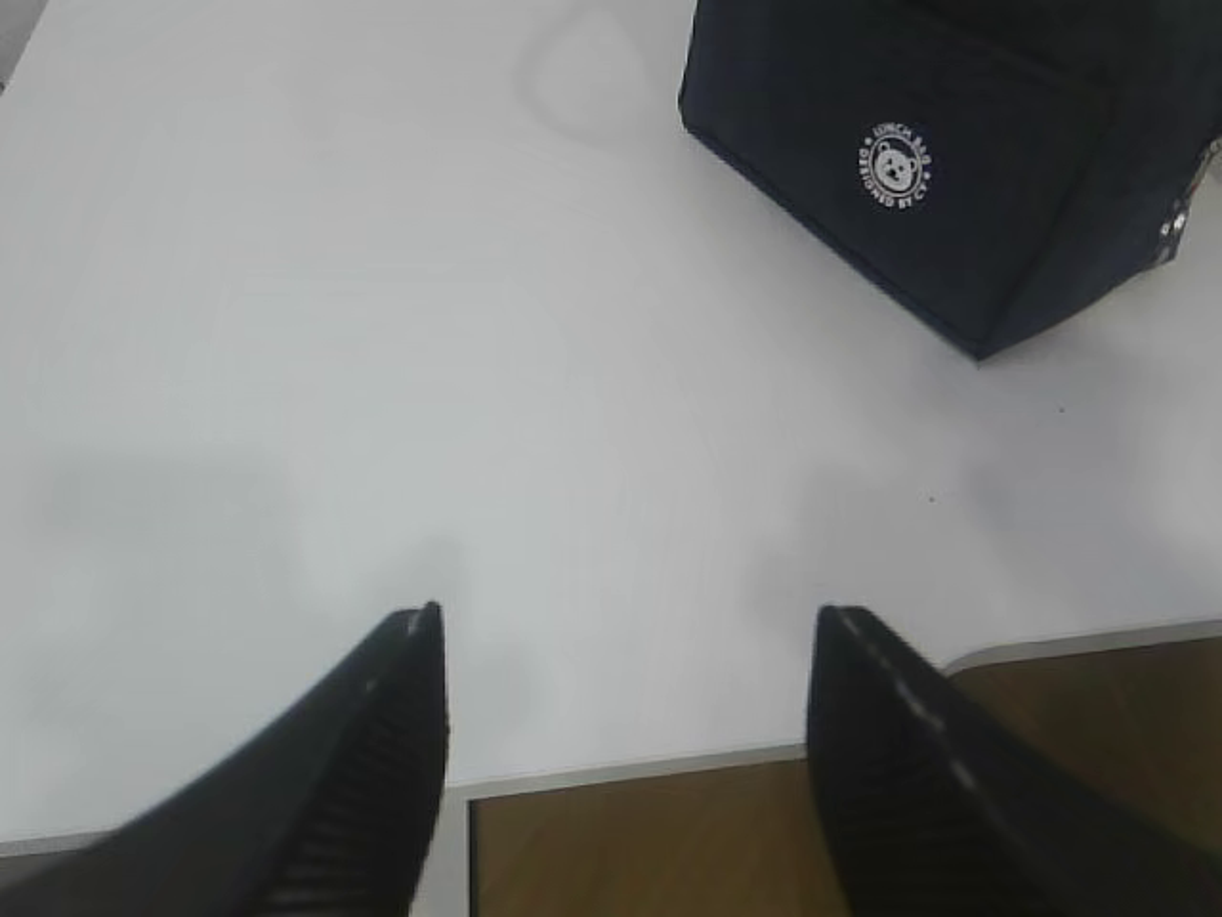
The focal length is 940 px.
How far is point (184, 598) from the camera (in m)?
0.328
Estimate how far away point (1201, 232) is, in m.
0.417
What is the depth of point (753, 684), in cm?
29.9
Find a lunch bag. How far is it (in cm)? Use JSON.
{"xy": [955, 153], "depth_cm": 33.3}
